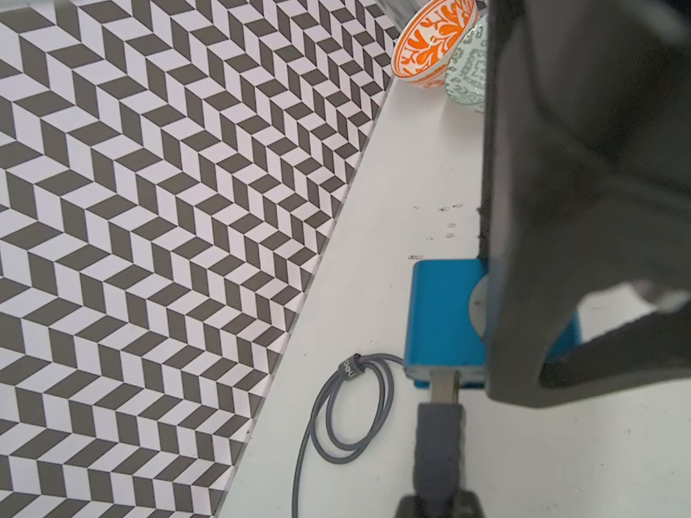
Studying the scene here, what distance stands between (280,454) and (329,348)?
0.339 ft

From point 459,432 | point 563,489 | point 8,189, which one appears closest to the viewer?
point 459,432

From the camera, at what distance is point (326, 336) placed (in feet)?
1.611

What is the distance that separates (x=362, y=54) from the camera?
24.21 inches

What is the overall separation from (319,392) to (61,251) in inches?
9.90

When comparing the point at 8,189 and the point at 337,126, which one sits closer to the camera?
the point at 8,189

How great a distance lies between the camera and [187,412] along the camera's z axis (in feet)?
1.673

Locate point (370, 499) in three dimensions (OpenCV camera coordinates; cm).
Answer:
(2.3, 17.8, 37.3)

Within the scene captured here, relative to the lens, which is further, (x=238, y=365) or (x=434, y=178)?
(x=238, y=365)

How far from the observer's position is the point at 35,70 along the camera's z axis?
1.392 feet

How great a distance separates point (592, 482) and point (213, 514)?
41.3cm

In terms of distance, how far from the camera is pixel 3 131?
1.361 feet

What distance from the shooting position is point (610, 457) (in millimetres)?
253

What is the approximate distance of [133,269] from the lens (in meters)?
0.475

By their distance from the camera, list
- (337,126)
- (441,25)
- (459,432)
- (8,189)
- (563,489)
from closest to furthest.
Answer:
(459,432)
(563,489)
(8,189)
(441,25)
(337,126)

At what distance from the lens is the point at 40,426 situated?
440 millimetres

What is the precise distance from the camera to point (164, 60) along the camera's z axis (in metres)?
0.480

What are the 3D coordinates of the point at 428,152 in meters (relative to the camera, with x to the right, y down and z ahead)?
(0.095, -0.107, 0.490)

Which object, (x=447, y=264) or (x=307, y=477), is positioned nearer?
(x=447, y=264)

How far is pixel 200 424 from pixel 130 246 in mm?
187

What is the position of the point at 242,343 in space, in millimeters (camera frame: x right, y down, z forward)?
(-108, 89, 541)

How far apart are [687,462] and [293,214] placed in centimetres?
44.4

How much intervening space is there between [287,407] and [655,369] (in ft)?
1.473
